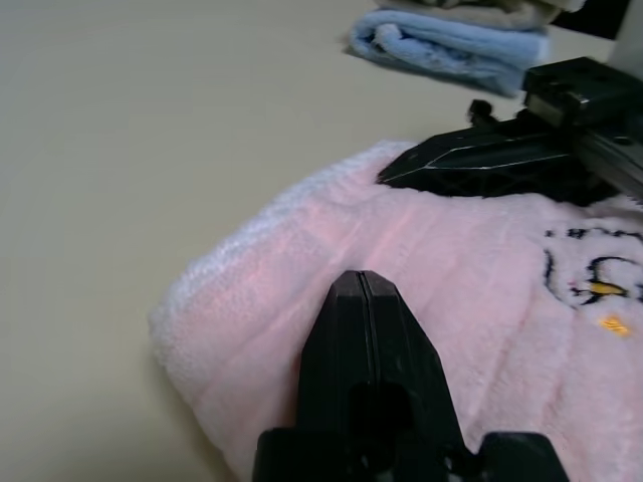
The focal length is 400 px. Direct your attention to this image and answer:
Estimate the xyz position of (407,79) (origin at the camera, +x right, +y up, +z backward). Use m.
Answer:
(0.075, 0.144, -0.345)

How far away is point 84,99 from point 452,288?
26.3 cm

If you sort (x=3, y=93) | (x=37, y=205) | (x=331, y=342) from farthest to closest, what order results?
(x=3, y=93) → (x=37, y=205) → (x=331, y=342)

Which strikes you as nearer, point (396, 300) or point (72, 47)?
point (396, 300)

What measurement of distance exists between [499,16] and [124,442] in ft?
1.22

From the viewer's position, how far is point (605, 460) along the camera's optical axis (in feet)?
0.26

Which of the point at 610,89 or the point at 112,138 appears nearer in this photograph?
the point at 610,89

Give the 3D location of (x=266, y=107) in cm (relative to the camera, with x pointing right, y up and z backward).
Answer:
(-3.8, 9.5, -27.6)

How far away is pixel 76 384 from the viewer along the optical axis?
0.12 m

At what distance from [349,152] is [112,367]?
0.569 ft

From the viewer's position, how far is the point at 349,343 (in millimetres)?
84

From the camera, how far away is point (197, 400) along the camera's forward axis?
97 mm

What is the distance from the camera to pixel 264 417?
0.299 ft

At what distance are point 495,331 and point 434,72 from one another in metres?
0.31

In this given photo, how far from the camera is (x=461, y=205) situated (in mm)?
148

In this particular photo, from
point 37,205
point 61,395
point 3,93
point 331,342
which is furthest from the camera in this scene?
point 3,93

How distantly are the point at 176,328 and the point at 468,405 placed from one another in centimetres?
7.4

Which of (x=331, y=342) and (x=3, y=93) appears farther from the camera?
(x=3, y=93)

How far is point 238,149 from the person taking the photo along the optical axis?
0.766ft

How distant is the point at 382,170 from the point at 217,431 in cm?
11.8

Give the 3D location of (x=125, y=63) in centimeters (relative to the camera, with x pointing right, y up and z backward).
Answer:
(-15.2, 14.0, -30.5)

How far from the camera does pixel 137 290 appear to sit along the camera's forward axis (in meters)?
0.15

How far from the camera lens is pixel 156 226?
17.9 centimetres
